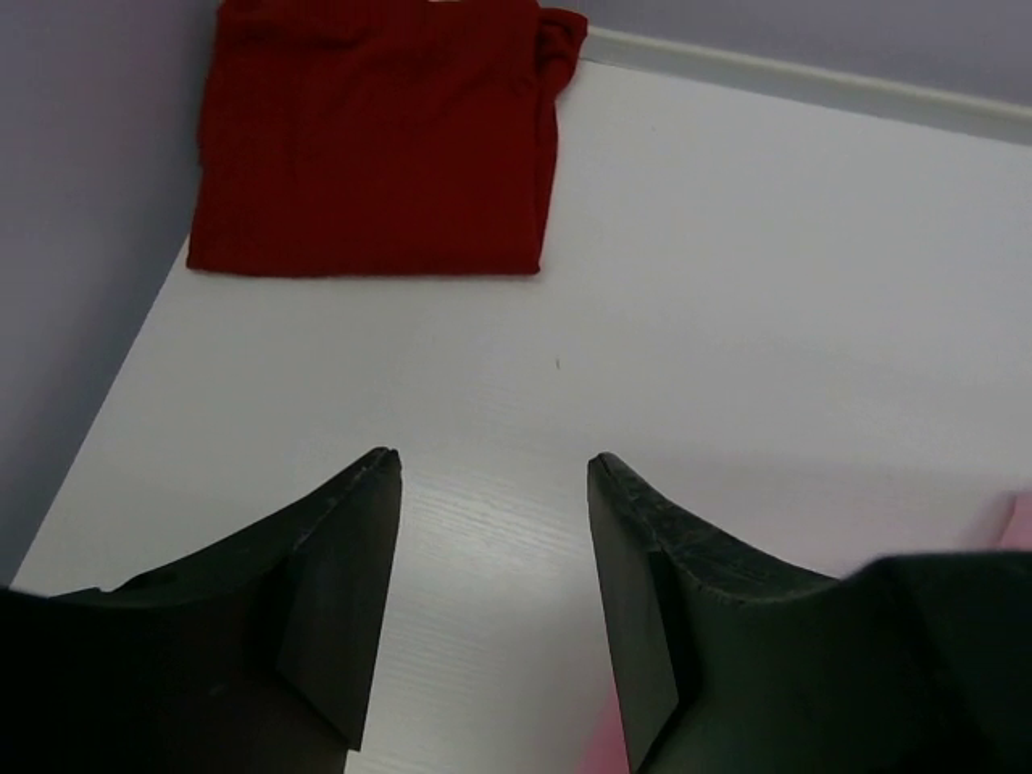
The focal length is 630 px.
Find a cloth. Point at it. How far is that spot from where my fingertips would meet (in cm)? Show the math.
Where the fingertips would meet: at (495, 464), depth ≈ 14.9 cm
Cloth: at (378, 137), depth ≈ 43.0 cm
Forward = object depth - fingertip depth = 43.0 - 14.9 = 28.1 cm
Right of the fingertips ≈ -9.2 cm
Down from the fingertips ≈ -19.3 cm
Total distance = √(forward² + right² + down²) = √(28.1² + (-9.2)² + (-19.3)²) = 35.3 cm
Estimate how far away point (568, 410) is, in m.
0.390
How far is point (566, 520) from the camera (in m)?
0.369
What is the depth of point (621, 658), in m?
0.119
